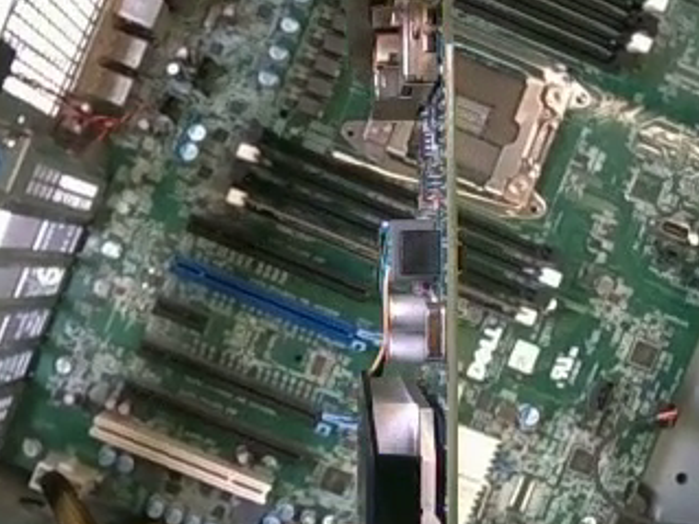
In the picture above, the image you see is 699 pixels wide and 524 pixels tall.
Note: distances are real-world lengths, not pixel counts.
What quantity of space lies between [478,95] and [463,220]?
5.8cm

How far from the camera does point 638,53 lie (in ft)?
1.300

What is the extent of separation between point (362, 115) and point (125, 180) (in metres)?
0.113

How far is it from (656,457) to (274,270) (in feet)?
0.681

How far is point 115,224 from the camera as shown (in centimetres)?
40.0

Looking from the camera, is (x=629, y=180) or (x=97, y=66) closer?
(x=97, y=66)

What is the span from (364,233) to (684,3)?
0.609 ft

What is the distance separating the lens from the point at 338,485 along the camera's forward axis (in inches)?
15.83

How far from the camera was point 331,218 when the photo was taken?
401 mm

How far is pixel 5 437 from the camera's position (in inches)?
15.55

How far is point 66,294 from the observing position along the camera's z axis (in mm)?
399

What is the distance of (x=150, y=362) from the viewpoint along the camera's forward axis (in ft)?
1.308

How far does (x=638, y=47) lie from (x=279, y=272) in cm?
19.2

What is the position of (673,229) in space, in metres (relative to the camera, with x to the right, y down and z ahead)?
(0.149, -0.015, 0.400)

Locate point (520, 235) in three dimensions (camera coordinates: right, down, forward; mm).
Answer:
(80, -12, 406)

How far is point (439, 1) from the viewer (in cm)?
15.9

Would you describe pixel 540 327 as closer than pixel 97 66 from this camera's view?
No

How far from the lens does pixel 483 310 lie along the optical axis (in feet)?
1.328

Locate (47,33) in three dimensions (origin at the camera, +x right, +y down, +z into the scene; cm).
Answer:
(-10.7, -8.1, 30.8)

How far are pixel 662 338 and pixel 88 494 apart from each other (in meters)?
0.279
